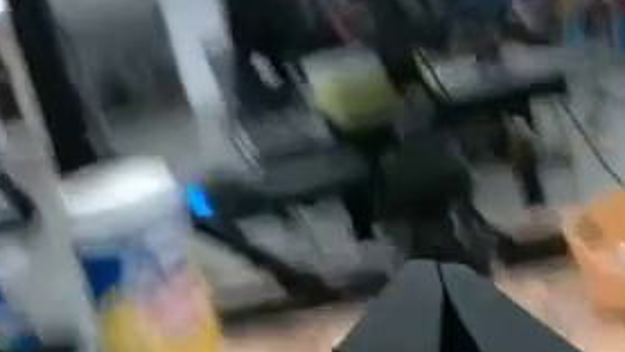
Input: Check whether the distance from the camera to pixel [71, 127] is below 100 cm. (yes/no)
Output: yes
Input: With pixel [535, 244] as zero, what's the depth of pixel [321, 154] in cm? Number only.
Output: 49.7
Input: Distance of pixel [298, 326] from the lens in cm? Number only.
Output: 79.4
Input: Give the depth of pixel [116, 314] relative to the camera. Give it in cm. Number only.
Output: 69.6
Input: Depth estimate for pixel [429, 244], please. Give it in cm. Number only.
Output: 81.7
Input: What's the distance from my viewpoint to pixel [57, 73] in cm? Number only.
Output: 77.1
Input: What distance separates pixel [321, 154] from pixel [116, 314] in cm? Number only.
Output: 66.8
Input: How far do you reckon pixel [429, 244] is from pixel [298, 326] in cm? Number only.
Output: 17.1
